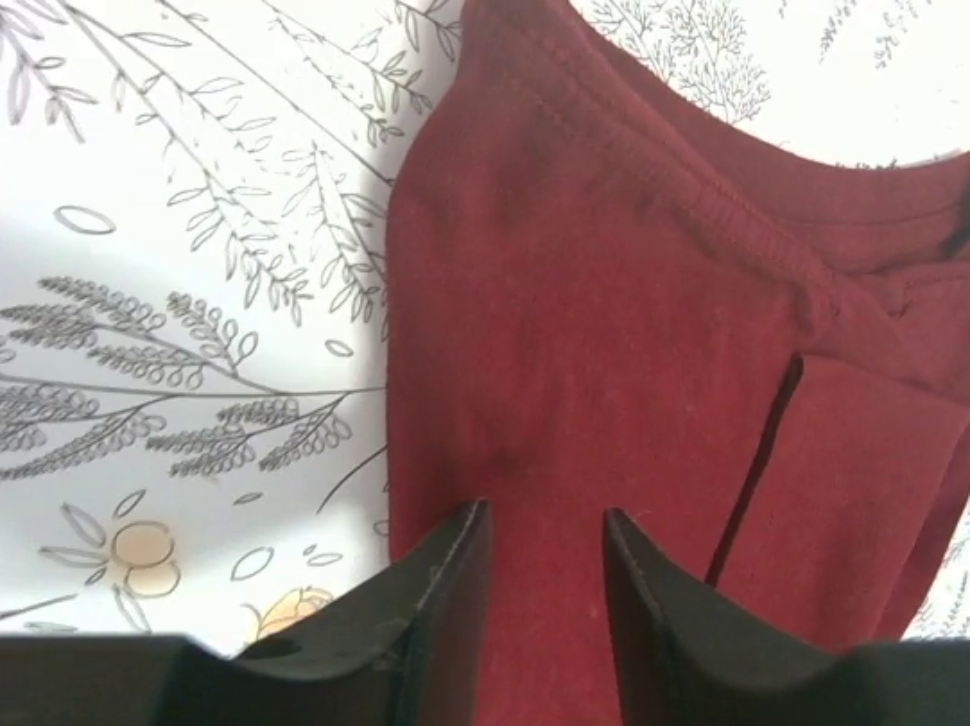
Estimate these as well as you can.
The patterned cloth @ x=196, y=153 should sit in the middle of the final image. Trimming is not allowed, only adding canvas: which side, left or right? Left.
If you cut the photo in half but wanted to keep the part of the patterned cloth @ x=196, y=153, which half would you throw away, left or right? Right.
